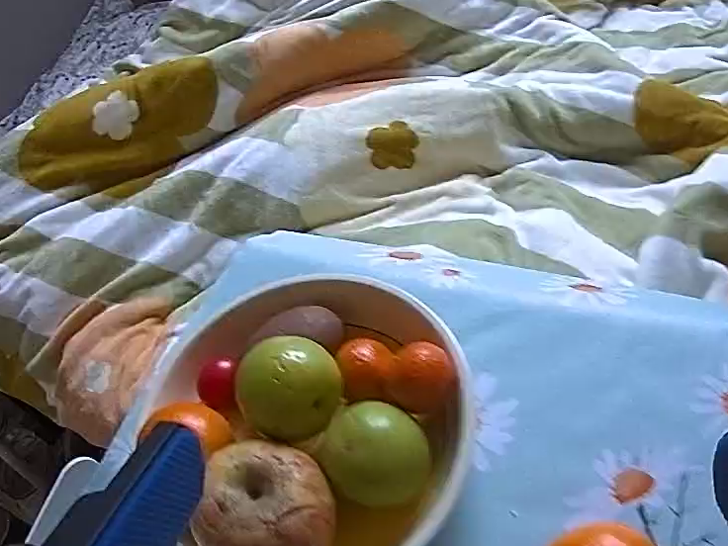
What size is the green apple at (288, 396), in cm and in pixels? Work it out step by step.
Physical size ≈ 5.2 cm
Edges: (288, 335), (288, 441)
Size in the image = 441 - 335 = 106 px
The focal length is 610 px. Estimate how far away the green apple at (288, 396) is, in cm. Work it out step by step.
Depth = focal length × physical size / size in the image = 610 × 5.2 / 106 = 29.9 cm
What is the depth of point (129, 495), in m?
0.08
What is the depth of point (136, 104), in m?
0.79
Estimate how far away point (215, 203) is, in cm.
73.0
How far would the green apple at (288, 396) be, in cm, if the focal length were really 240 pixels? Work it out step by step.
Depth = focal length × physical size / size in the image = 240 × 5.2 / 106 = 11.8 cm
